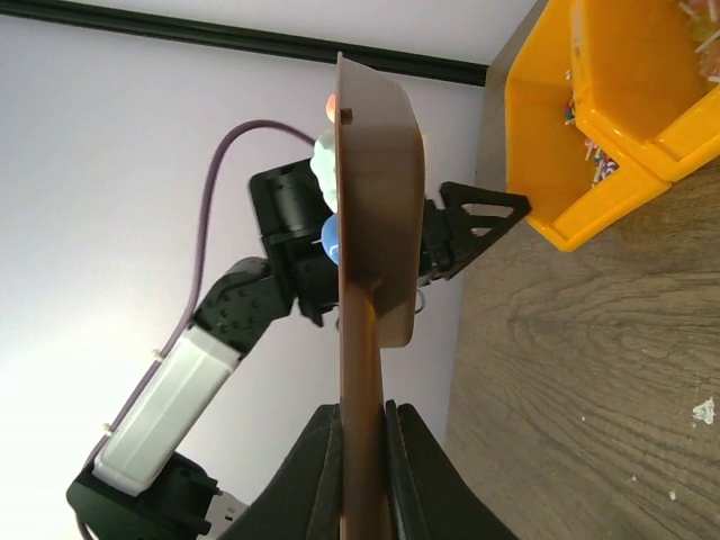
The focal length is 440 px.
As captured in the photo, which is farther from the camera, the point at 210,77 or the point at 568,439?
the point at 210,77

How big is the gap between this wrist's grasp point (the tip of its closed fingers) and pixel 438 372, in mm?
734

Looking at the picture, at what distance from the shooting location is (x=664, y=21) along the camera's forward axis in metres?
0.28

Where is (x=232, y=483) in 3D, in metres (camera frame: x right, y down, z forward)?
(-0.222, 0.377, 0.770)

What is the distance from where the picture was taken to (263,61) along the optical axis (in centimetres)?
79.7

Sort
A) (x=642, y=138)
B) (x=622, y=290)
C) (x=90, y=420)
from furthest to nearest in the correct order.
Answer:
1. (x=90, y=420)
2. (x=622, y=290)
3. (x=642, y=138)

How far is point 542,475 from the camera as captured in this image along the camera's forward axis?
422mm

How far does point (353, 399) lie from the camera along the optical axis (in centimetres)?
8.5

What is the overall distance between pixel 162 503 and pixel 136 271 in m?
0.47

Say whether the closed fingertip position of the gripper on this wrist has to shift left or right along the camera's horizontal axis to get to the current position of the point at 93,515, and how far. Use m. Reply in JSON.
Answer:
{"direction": "left", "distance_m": 0.236}

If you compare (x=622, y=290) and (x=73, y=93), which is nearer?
(x=622, y=290)

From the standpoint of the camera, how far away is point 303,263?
365mm

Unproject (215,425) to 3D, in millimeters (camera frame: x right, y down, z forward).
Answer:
(-251, 275, 771)

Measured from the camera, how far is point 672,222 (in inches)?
11.65

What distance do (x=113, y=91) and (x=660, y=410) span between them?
2.962 ft

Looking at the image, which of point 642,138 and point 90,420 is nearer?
point 642,138

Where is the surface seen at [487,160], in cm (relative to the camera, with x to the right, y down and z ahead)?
(20.8, -17.6, 70.3)

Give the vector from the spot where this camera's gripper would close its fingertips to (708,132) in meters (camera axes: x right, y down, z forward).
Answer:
(0.182, -0.106, 0.132)

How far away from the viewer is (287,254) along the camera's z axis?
368 mm

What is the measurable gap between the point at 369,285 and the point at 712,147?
0.745ft

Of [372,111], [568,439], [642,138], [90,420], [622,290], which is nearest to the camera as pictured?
[372,111]

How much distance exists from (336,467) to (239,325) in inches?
12.21

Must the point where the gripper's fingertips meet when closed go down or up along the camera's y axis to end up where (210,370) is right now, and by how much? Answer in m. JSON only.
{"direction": "down", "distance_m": 0.052}

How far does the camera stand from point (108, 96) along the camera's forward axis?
2.544 feet

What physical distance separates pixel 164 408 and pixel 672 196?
1.412 ft

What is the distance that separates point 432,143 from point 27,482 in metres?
0.93

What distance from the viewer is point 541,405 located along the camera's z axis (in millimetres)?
440
